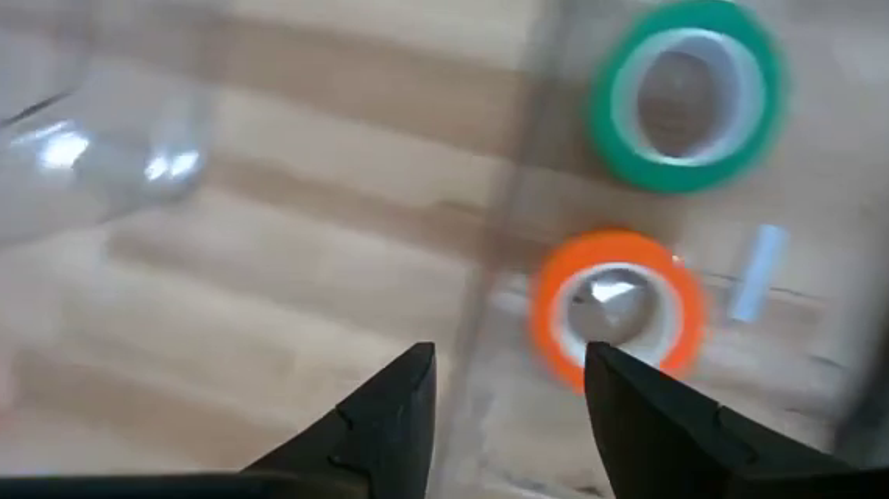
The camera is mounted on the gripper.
Please indicate whether the robot's gripper is to the left or right of the green roll at (687, 97) in the image. -> left
How far should the orange roll at (616, 307) move left/right, up/down and forward/back, in the camera's frame, to reach where the green roll at (687, 97) is? [mm] -> right: 20 mm / up: 80 mm / back: 23 mm
